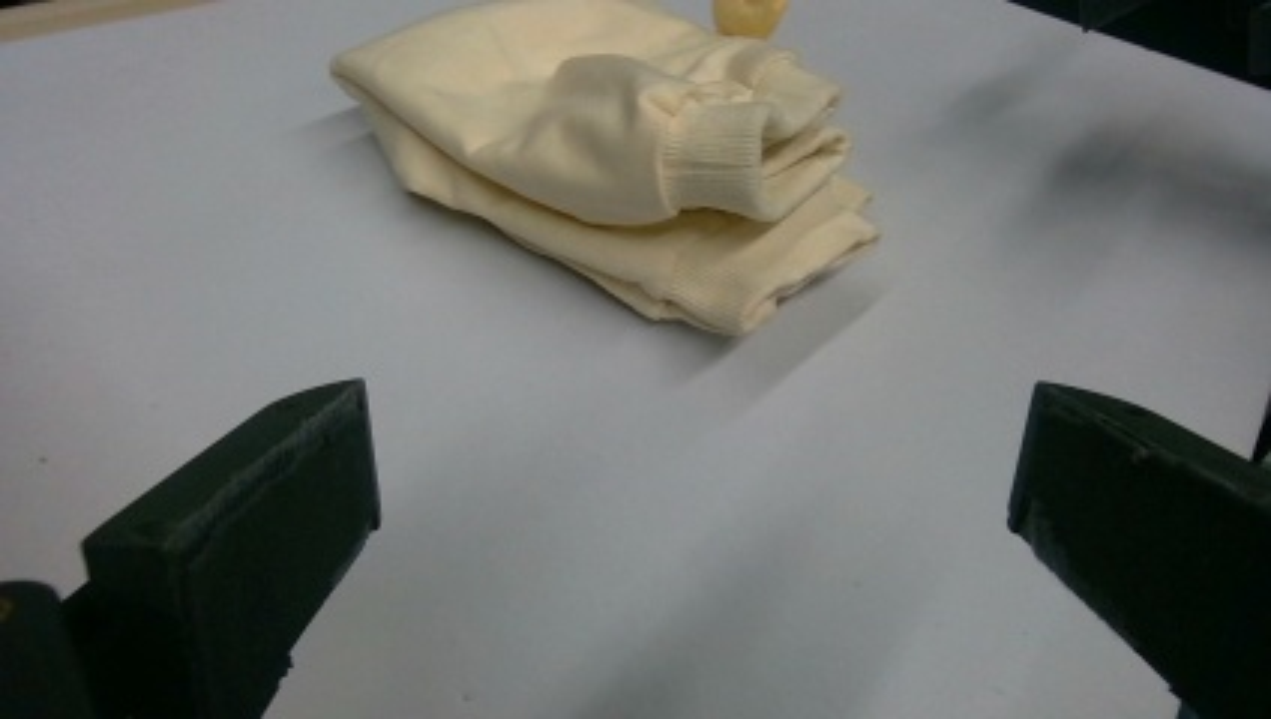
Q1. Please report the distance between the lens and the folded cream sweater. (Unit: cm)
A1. roughly 19.0 cm

